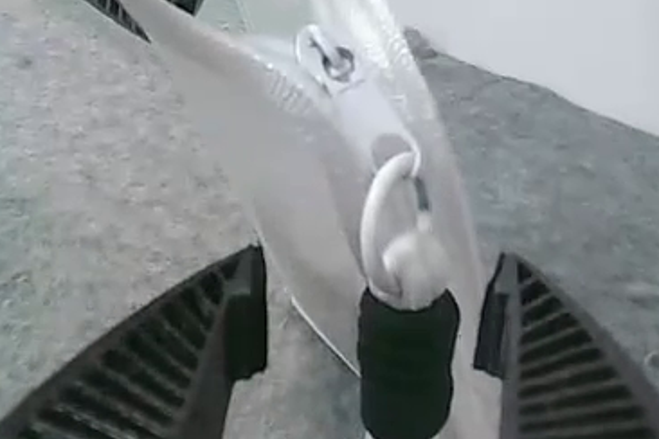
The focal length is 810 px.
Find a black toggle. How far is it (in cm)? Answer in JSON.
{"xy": [411, 367], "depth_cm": 14.7}
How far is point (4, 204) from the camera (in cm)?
36.9
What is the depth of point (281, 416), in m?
0.277
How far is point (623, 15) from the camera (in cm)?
48.3
